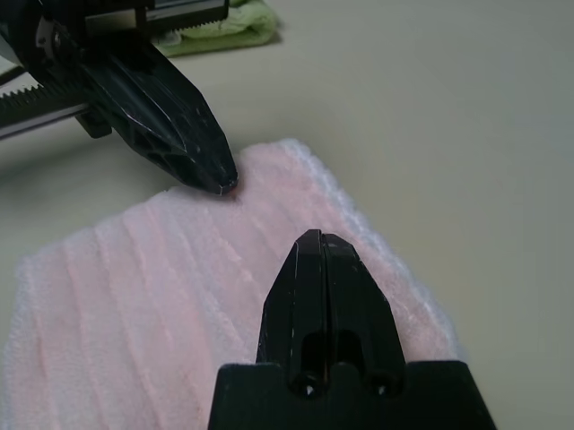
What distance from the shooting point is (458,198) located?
21.4 cm

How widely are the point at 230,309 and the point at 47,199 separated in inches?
6.33

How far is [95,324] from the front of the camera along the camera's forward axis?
12.7 cm

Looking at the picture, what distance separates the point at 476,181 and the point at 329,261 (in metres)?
0.171

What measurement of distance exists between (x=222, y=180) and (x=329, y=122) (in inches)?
5.98

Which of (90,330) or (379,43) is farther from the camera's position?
(379,43)

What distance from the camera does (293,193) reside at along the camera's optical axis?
149 mm

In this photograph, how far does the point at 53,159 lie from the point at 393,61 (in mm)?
302

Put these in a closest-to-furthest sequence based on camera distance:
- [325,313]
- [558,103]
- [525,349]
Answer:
[325,313] → [525,349] → [558,103]

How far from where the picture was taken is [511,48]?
14.01 inches

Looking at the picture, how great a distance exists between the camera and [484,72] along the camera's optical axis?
322 millimetres

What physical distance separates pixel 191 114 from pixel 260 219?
4.9cm

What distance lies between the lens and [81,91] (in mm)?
155

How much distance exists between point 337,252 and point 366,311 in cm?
2.6

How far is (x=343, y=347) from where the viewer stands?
0.256 feet

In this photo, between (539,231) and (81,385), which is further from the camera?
(539,231)

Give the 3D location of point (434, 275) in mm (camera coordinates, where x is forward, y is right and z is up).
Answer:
(178, 77, -30)

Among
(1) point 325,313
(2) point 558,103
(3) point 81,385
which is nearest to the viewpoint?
(1) point 325,313

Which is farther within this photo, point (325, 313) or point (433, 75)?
point (433, 75)

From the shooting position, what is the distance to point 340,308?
3.29 inches

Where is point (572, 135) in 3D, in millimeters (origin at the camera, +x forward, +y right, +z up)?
(257, 214, 59)

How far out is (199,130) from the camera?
0.137 metres

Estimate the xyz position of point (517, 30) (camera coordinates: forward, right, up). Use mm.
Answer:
(386, 260, 205)
